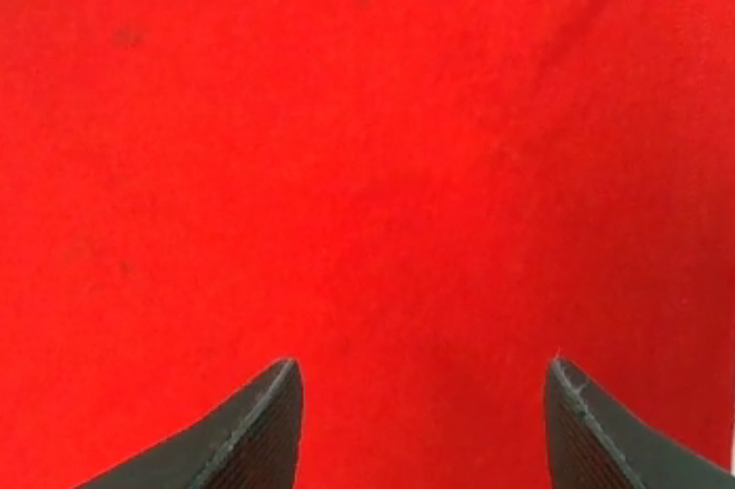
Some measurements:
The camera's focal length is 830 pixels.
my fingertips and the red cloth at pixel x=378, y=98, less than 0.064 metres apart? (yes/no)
no
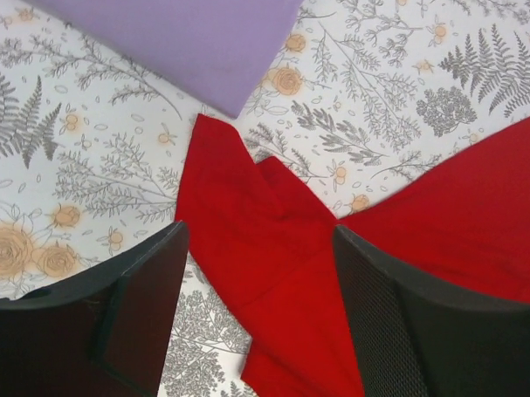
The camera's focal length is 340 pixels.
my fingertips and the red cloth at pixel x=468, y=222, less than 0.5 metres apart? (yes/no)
yes
